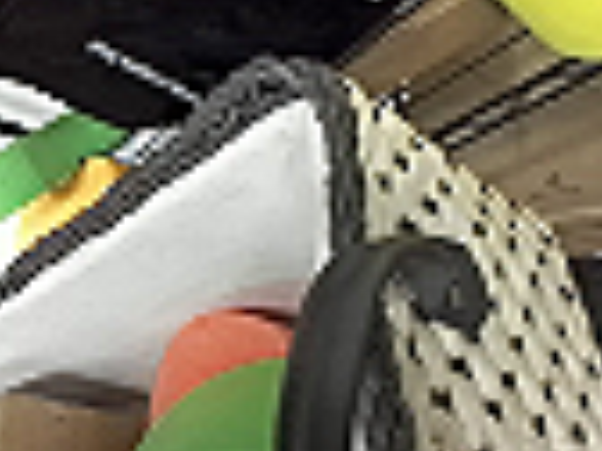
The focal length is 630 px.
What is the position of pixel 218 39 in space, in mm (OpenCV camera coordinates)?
(-50, -111, 377)

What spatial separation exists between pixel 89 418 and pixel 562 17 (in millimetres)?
322

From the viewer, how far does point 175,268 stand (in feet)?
0.895

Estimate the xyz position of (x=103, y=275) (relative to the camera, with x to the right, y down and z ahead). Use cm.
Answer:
(-8.9, 2.3, 27.3)

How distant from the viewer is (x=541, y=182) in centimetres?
58.9

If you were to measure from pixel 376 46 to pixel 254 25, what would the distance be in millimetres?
90

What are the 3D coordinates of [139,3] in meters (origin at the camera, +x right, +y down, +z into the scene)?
(-0.088, -0.121, 0.338)

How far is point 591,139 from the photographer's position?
1.855 ft

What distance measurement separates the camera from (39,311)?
29.4 cm

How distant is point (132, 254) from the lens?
26.1 cm

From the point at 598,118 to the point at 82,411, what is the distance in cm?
47.1

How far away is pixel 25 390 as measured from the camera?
1.203 feet

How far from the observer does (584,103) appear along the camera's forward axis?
57.7 centimetres

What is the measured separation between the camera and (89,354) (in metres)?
0.344

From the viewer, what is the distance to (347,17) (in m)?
0.394
